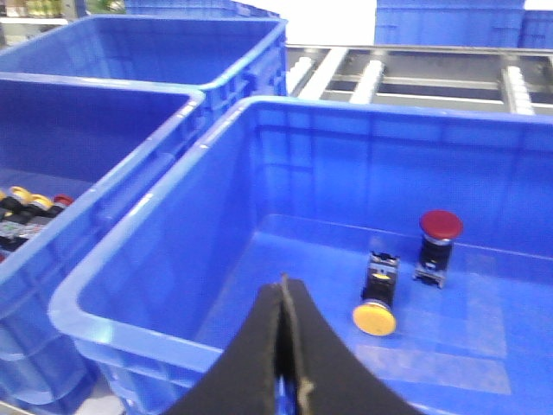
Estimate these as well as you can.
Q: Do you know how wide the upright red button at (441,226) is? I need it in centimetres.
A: 3.9 centimetres, roughly.
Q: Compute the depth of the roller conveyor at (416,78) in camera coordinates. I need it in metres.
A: I'd estimate 1.053 metres.
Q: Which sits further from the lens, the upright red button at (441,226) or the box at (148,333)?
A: The upright red button is further.
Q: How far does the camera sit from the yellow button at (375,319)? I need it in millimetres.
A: Depth: 395 millimetres.
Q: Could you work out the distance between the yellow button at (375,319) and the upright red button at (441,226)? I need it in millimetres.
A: Looks like 108 millimetres.
